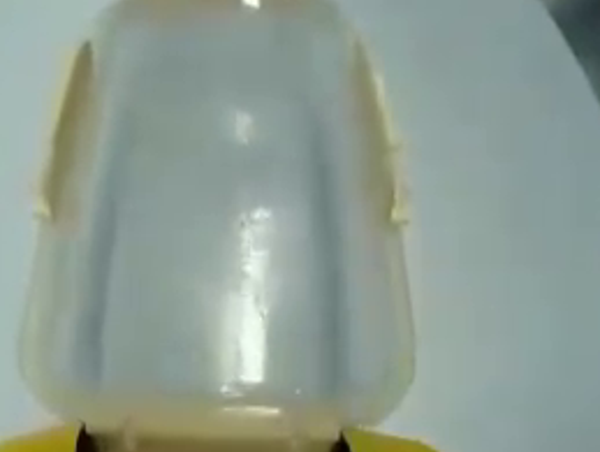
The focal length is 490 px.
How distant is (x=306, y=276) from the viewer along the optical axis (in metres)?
0.205

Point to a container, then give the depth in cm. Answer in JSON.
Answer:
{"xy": [223, 212], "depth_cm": 21.4}

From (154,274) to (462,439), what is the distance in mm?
152

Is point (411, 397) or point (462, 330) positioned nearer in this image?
point (411, 397)

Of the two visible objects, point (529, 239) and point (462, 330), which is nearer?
point (462, 330)

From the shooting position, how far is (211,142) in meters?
0.229

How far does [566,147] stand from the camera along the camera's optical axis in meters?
0.289

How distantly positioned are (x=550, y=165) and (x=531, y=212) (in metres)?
0.042

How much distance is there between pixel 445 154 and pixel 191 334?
0.560ft

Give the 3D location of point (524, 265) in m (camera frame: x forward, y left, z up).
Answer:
(0.241, -0.120, -0.022)

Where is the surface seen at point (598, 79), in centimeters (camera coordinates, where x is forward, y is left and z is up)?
(34.7, -25.9, 11.5)

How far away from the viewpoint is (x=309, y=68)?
0.844ft

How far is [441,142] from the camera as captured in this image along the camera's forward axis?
0.271 metres

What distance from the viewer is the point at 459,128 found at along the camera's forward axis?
27.8cm

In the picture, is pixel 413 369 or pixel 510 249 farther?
pixel 510 249

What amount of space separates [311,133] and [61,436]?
186mm

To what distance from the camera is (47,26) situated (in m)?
0.277

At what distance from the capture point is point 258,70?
0.822ft
